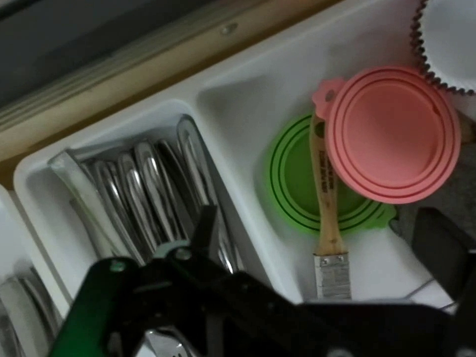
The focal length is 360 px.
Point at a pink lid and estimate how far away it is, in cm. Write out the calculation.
Location: (392, 134)
Opposite edges: (388, 66), (397, 204)
Size in pixels = √((397 - 388)² + (204 - 66)²) = 138 px
True size ≈ 8.9 cm
Distance from the camera = focal length · true size / size in pixels = 360 · 8.9 / 138 = 23.2 cm
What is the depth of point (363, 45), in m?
0.244
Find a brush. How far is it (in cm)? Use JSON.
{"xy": [327, 208], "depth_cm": 25.0}
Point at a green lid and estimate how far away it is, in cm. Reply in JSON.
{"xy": [295, 179], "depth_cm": 25.6}
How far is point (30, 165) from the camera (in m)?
0.227
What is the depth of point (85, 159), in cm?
24.6
